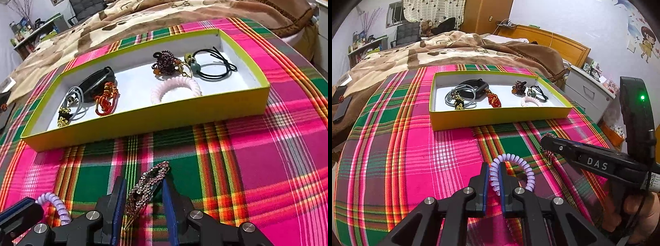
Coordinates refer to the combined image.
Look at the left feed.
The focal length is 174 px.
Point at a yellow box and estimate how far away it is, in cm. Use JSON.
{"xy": [144, 121], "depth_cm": 15.2}
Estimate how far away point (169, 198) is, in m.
0.096
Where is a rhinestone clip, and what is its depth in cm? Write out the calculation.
Pixel: (147, 186)
Edge pixels: (125, 215), (166, 161)
Apparent size = sqrt((166 - 125)^2 + (215 - 161)^2) = 68 px
Physical size ≈ 5.2 cm
Depth = focal length * physical size / apparent size = 174 * 5.2 / 68 = 13.3 cm
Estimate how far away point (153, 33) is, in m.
0.339
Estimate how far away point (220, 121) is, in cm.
14.7
